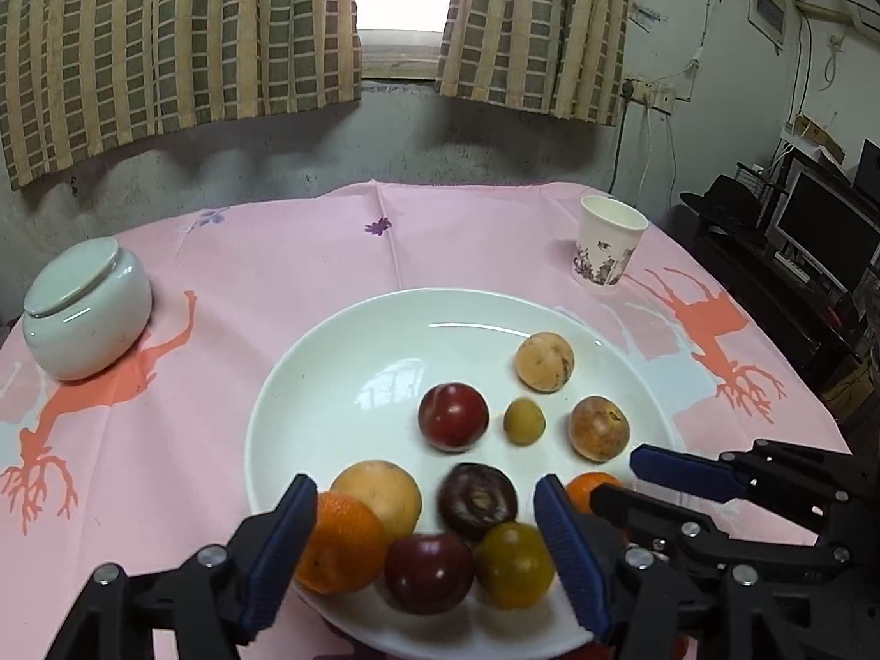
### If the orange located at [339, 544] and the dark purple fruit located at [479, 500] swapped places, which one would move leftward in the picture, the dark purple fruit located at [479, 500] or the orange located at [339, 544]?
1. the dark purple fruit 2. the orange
1.

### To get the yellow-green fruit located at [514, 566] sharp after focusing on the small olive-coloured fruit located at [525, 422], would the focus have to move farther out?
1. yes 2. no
2.

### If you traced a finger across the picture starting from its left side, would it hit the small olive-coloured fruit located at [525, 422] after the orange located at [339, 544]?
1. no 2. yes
2.

